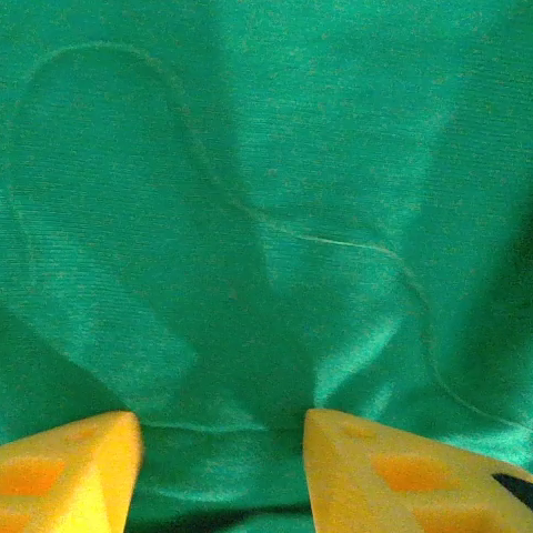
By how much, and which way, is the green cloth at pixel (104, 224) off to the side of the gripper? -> 0.019 meters to the left
